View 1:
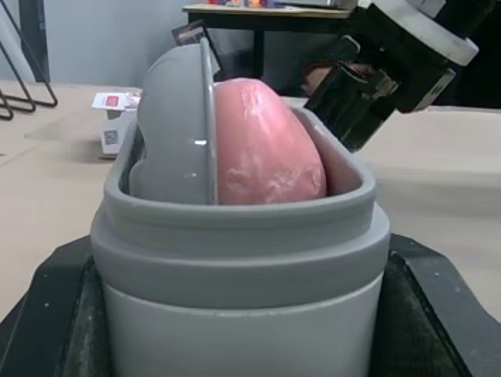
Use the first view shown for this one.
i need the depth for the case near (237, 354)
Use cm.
6.8
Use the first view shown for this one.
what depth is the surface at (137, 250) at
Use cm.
6.8
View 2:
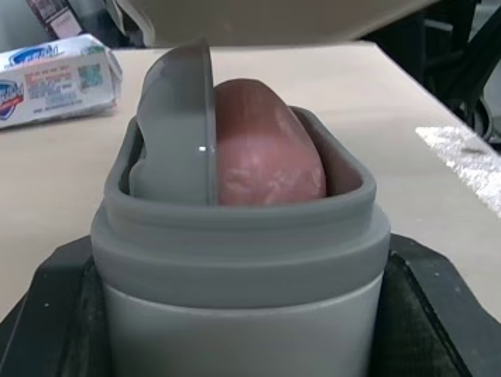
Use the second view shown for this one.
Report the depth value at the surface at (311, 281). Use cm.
6.6
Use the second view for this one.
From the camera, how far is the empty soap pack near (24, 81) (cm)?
33.5
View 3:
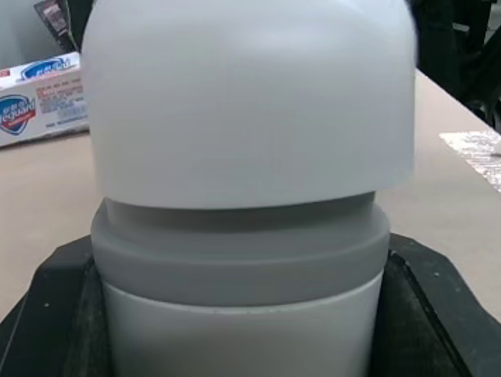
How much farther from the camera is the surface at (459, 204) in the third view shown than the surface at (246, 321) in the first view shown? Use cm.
19.0
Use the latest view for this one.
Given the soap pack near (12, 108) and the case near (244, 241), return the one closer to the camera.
case
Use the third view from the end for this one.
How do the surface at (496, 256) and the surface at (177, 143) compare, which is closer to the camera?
surface at (177, 143)
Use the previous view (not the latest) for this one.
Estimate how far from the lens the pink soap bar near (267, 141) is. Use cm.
7.5
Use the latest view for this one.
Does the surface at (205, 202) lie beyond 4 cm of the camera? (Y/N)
Y
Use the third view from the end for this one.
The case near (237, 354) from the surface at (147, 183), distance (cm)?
2.6
